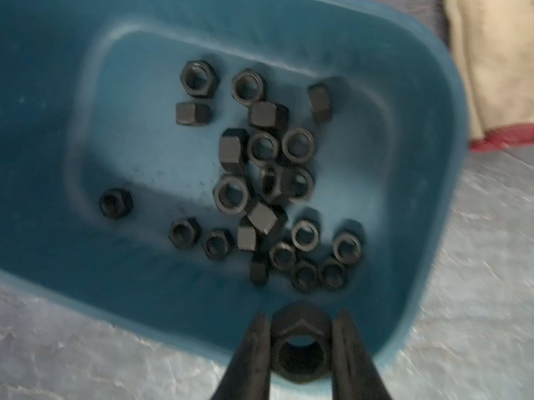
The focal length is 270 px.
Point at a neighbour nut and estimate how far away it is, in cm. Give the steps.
Location: (193, 114)
Edge pixels: (176, 114), (211, 114)
Size in pixels = 211 − 176 = 35 px
Physical size ≈ 2.1 cm
Depth = focal length × physical size / size in pixels = 270 × 2.1 / 35 = 16.2 cm
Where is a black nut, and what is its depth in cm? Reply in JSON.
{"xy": [299, 363], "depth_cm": 8.8}
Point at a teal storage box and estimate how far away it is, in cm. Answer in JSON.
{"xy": [90, 16], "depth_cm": 17.3}
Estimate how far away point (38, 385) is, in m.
0.211
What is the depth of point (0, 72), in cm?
14.5
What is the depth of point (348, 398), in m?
0.061
